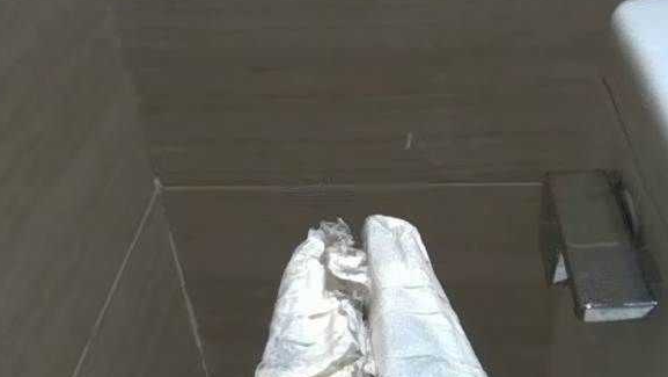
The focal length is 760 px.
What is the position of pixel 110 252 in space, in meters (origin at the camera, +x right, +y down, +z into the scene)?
(-0.154, 0.044, 0.510)

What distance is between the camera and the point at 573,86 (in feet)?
1.677

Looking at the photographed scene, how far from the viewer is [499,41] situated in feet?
1.631

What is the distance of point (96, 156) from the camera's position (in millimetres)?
492

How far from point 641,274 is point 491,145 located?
268mm

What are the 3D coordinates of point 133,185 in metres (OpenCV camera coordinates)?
(-0.150, -0.002, 0.559)

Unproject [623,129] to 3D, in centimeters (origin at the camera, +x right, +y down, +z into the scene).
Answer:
(11.9, -2.3, 32.4)

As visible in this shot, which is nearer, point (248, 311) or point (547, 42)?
point (547, 42)

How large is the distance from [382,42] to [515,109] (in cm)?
10.1

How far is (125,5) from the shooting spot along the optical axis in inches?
19.46

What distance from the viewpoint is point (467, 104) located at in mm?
522

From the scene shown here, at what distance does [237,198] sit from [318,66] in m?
0.124

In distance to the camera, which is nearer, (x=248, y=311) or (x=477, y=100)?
(x=477, y=100)

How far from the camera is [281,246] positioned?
0.596 meters

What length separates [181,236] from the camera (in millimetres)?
597

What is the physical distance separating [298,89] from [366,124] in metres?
0.053

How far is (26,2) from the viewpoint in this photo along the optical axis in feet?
1.330

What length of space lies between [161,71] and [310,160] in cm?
12.1

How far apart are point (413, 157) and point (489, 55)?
86mm

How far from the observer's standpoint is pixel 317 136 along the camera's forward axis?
538mm
